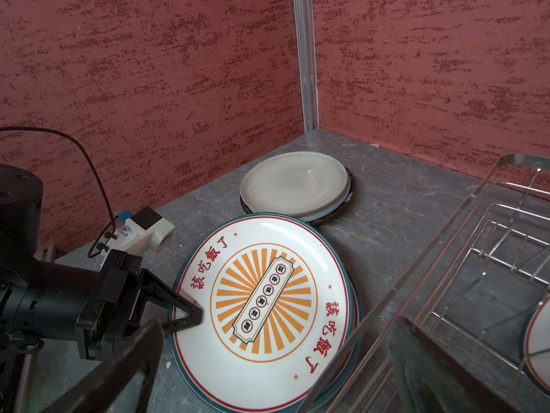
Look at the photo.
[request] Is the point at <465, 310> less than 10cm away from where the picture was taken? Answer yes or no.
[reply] No
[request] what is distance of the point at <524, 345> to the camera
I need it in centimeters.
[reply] Roughly 21.9cm
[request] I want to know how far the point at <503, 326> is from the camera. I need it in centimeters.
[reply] Roughly 25.0cm
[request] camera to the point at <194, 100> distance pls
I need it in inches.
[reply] Roughly 21.0in
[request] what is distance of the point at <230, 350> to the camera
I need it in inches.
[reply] Roughly 9.9in
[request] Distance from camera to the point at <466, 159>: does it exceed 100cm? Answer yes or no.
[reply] No
